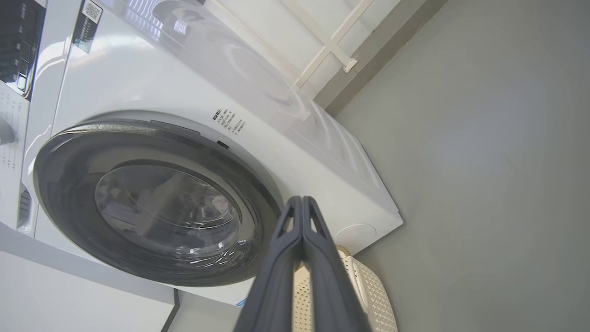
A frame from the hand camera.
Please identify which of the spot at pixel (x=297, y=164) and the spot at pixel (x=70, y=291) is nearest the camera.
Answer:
Looks like the spot at pixel (x=297, y=164).
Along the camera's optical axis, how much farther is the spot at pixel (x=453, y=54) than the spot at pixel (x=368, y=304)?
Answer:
That's about 33.6cm.
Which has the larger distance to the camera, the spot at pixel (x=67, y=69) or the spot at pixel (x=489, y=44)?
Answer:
I think the spot at pixel (x=489, y=44).
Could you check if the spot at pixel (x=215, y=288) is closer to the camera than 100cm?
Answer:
yes
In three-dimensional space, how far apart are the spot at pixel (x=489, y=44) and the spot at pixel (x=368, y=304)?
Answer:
Close to 76.0cm.
